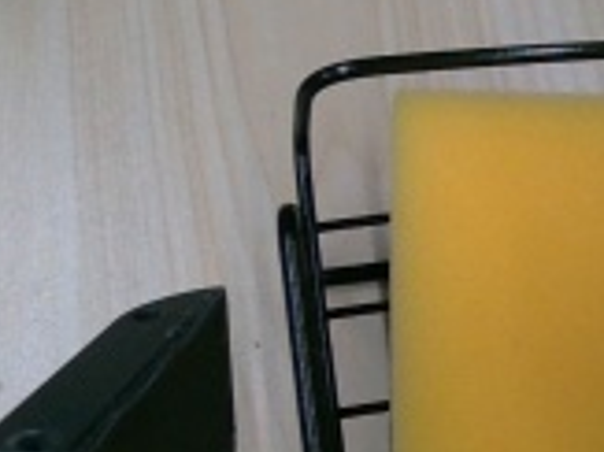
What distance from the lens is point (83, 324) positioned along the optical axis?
18.8 cm

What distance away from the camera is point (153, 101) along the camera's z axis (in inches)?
8.17

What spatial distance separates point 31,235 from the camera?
0.197 m

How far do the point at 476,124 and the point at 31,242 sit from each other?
0.374 ft

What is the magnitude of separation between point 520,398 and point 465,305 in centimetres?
1.6

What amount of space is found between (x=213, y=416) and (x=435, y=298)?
0.041 metres

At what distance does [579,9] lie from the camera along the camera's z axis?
0.209 m

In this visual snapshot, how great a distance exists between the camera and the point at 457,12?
0.211m

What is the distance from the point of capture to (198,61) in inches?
8.31

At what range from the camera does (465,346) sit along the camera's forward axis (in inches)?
4.51

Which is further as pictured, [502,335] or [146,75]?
[146,75]

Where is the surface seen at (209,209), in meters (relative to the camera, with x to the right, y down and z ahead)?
(-0.020, -0.004, 0.196)

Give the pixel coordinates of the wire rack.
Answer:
(313, 387)

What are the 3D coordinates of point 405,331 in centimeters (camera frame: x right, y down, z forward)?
(1.6, 1.6, 11.8)

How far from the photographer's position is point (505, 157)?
12.3 cm

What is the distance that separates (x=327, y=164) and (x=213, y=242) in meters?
0.033

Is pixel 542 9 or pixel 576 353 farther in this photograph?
pixel 542 9
